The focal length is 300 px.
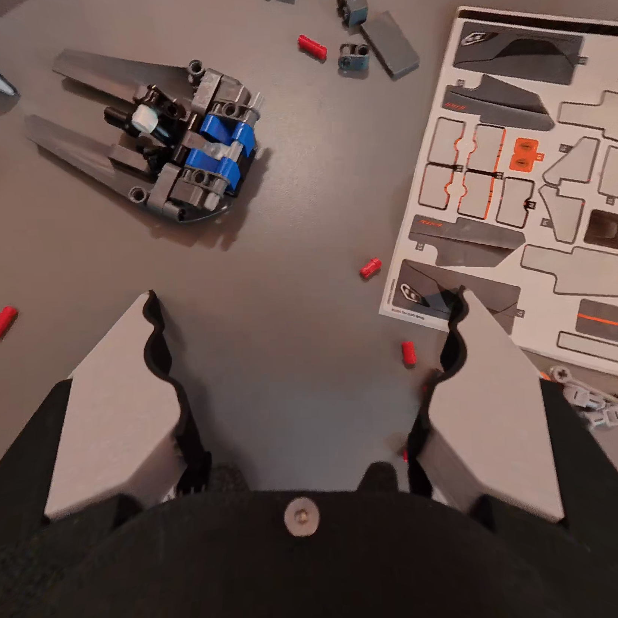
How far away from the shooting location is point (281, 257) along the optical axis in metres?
0.15

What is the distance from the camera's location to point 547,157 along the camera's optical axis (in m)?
0.14

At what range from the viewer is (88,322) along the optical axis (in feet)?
0.47

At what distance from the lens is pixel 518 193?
0.471ft

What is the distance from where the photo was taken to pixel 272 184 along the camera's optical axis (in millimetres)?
150

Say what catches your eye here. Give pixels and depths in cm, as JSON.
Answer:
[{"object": "sticker sheet", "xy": [552, 183], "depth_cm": 14.3}]

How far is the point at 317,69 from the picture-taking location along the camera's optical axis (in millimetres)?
155

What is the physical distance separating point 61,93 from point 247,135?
0.360 feet

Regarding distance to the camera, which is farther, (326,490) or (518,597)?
(326,490)

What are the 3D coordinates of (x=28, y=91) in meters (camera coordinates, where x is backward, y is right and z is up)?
(-0.153, -0.145, 0.112)

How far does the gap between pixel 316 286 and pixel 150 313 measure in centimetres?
7.2

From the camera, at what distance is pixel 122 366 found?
8.2 centimetres

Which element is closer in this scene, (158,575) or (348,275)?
(158,575)

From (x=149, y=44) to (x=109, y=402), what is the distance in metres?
0.18

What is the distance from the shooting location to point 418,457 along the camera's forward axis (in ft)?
0.25

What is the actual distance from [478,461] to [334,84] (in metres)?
0.17

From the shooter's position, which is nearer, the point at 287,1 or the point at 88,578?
the point at 88,578

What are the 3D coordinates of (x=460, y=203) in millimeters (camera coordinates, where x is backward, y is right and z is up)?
(-144, 72, 50)
